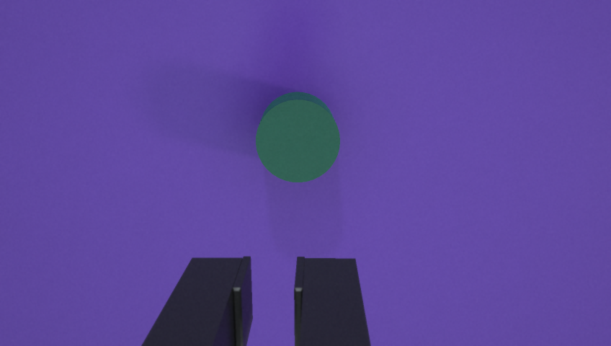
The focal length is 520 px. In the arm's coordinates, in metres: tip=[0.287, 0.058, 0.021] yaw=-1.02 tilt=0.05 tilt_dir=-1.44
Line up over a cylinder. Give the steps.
Cylinder: at (297, 138)
Where the gripper would land: (283, 167)
Error right in the picture ≈ 0.007 m
Error up in the picture ≈ 0.018 m
Picture right, in the arm's axes = (cos(yaw), sin(yaw)) = (cos(-1.02), sin(-1.02)) = (0.523, -0.852)
Picture up, in the arm's axes = (-sin(yaw), cos(yaw)) = (0.852, 0.523)
Move = error right × picture right + error up × picture up = 0.007 × (0.523, -0.852) + 0.018 × (0.852, 0.523) = (0.019, 0.003) m
New position = tip + move = (0.287, 0.058) + (0.019, 0.003) = (0.306, 0.061) m
Length of the move = √(0.019² + 0.003²) = 0.019 m
Lined up to begin with (within 0.02 m)? 0.019 < 0.02, so yes
